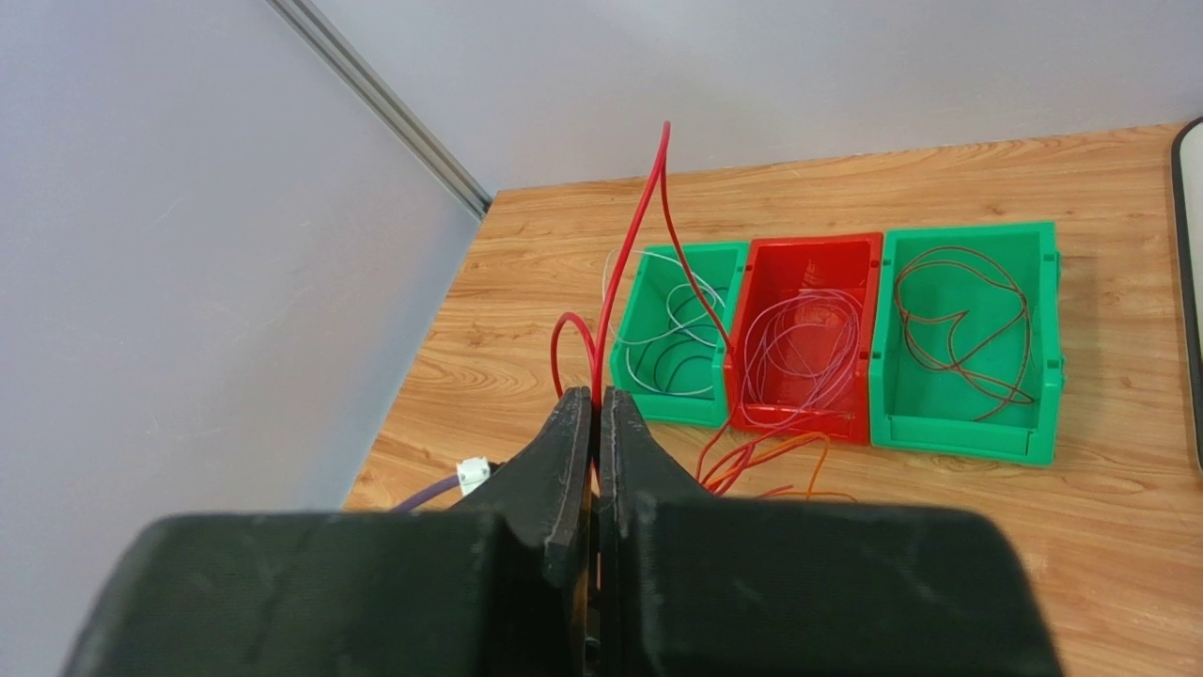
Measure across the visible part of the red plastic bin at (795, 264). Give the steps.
Physical size ≈ 18.1 cm
Edges: (794, 433), (807, 237)
Size in the image = sqrt((807 - 794)^2 + (433 - 237)^2) = 196 px
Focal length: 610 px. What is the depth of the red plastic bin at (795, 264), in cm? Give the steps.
Distance from the camera = focal length * physical size / size in the image = 610 * 18.1 / 196 = 56.3 cm
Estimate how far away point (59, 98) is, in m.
0.594
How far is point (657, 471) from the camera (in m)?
0.092
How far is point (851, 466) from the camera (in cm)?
52.1
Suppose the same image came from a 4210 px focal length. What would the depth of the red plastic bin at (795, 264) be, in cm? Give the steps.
Distance from the camera = focal length * physical size / size in the image = 4210 * 18.1 / 196 = 388.8 cm
